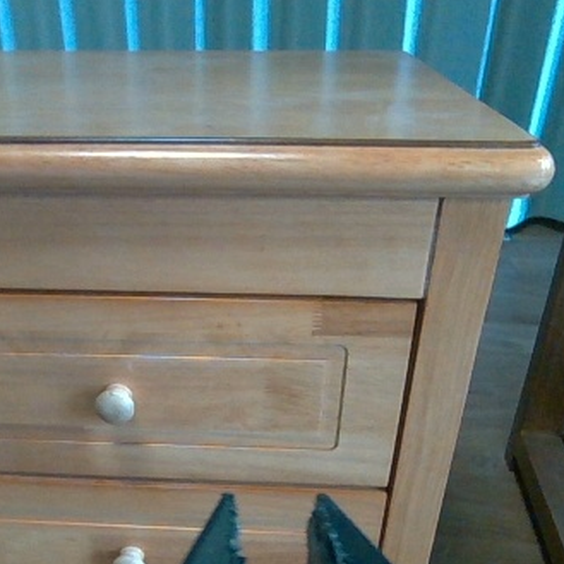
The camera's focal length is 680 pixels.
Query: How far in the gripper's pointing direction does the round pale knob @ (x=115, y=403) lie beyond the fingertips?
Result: 28.1 cm.
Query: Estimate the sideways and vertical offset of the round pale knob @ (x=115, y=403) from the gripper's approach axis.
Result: 6.4 cm left, 17.1 cm down.
